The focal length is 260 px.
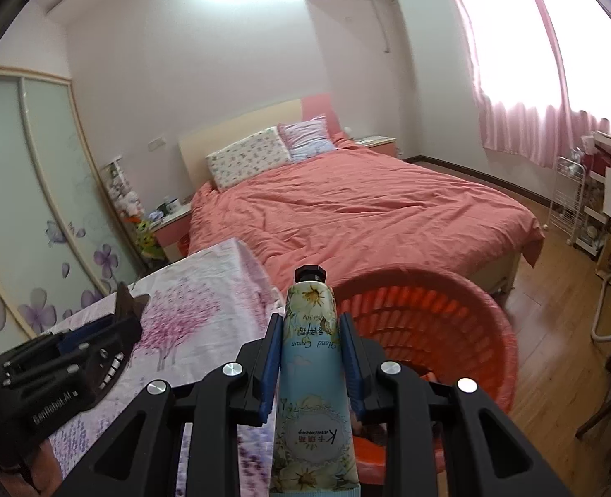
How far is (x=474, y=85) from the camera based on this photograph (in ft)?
5.099

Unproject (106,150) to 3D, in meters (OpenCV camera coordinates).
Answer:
(-1.847, -0.927, 1.697)

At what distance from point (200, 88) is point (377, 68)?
1.832m

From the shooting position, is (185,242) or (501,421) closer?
(501,421)

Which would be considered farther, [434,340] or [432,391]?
[434,340]

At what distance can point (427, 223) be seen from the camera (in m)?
0.834

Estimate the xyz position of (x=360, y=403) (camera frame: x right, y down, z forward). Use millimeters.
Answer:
(16, 45, 64)

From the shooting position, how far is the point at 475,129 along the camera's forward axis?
1.888m

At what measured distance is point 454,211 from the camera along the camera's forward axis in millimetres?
845

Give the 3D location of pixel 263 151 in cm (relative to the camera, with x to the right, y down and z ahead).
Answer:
(-35.4, -81.0, 200.8)

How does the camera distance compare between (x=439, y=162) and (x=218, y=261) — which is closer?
(x=218, y=261)

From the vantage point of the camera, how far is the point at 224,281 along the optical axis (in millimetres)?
406

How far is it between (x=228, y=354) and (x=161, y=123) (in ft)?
7.629

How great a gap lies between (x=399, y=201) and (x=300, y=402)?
1077 mm

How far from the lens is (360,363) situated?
77 millimetres

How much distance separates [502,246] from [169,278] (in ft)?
3.270

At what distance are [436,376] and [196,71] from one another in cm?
257.2

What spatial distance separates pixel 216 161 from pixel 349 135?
4.475 ft

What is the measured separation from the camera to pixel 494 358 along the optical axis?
204 mm

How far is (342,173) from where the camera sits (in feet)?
5.141

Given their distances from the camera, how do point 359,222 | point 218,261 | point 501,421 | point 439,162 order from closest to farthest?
point 501,421
point 218,261
point 359,222
point 439,162

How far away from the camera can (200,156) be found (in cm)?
199.9

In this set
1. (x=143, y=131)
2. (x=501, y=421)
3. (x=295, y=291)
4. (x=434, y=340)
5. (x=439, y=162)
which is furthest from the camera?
(x=439, y=162)
